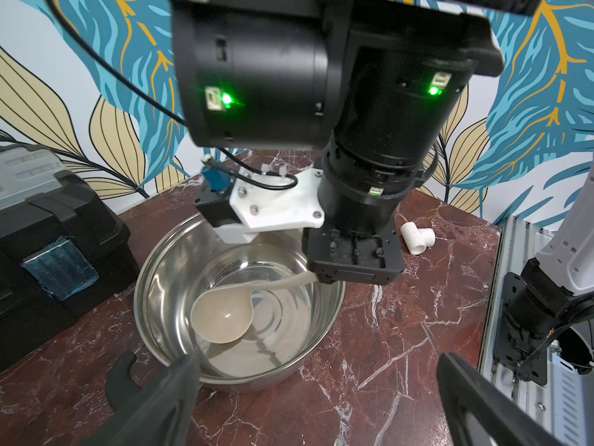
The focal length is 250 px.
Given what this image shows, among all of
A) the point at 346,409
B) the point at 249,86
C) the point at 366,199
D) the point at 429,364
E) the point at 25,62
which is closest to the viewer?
the point at 249,86

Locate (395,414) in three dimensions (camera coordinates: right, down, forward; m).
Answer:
(0.134, 0.240, 0.325)

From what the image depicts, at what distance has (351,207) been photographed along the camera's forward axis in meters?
0.153

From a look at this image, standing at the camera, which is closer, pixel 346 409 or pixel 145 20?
pixel 346 409

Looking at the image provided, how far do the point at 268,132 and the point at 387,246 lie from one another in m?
0.112

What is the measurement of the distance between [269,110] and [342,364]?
369mm

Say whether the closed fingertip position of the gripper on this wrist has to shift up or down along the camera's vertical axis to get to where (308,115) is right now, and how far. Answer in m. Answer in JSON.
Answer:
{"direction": "up", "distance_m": 0.089}

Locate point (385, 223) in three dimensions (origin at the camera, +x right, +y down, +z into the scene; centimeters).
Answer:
(6.2, 0.0, 16.8)

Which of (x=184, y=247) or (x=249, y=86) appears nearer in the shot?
(x=249, y=86)

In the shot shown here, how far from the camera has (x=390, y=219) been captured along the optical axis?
7.05 inches

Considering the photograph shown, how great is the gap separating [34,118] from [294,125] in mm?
553

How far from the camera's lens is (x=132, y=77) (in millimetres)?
513

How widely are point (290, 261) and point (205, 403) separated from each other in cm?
22.6

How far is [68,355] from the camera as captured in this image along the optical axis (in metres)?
0.372

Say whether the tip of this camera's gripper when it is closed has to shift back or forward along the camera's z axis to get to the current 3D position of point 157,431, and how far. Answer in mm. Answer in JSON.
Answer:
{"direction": "back", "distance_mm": 17}

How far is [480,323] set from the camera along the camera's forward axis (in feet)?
1.358

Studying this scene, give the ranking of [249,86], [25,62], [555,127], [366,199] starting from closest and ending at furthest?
1. [249,86]
2. [366,199]
3. [25,62]
4. [555,127]

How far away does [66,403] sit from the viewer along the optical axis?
33.5cm

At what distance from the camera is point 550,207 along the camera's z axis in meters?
0.559

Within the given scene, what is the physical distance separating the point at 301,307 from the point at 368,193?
0.324m

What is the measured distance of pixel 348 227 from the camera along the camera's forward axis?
0.167 m

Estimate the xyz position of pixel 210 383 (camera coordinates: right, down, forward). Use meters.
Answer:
(-0.081, 0.142, 0.245)

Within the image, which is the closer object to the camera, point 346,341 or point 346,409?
point 346,409

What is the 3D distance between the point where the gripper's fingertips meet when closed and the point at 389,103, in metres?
0.104

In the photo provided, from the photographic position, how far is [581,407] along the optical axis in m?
0.326

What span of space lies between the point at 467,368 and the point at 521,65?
2.164ft

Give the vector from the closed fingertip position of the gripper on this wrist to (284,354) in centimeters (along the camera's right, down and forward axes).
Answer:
(-2.4, 13.2, 27.9)
